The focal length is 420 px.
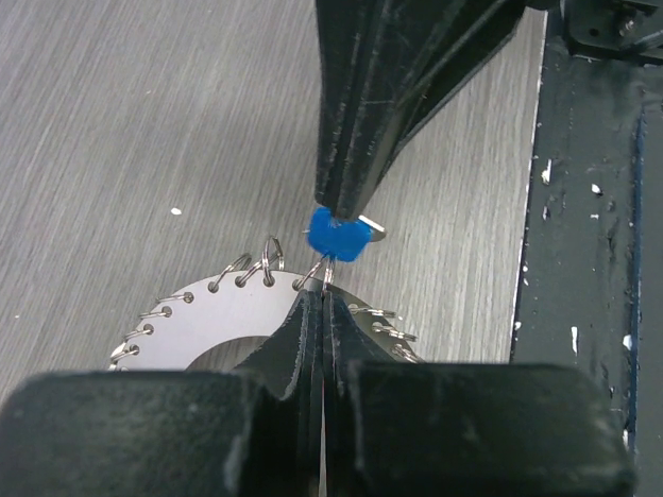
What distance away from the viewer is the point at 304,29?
0.882ft

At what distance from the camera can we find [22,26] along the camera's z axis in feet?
0.87

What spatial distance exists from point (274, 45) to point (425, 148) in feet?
0.38

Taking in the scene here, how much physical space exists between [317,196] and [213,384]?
94 millimetres

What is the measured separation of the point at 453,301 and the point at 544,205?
79 millimetres

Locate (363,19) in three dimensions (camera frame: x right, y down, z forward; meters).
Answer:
(0.007, -0.049, 0.088)

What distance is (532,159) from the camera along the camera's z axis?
243mm

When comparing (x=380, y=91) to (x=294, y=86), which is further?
(x=294, y=86)

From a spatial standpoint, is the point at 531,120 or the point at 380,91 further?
the point at 531,120

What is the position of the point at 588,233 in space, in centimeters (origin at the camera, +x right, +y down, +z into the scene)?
(14.2, -0.9, 23.0)

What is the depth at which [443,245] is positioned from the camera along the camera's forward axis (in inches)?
8.91

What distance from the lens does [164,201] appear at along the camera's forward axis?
23.2 centimetres

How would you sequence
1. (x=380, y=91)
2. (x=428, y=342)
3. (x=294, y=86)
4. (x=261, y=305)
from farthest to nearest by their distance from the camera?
(x=294, y=86) → (x=428, y=342) → (x=261, y=305) → (x=380, y=91)

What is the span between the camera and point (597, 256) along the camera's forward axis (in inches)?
8.88

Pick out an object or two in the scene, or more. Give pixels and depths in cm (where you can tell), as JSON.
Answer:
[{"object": "keyring", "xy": [202, 312]}, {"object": "blue key", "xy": [339, 236], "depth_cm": 14.3}]

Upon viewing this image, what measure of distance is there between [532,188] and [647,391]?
0.386ft

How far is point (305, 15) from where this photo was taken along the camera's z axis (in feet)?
0.89

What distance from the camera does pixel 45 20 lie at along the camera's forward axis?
26.8cm
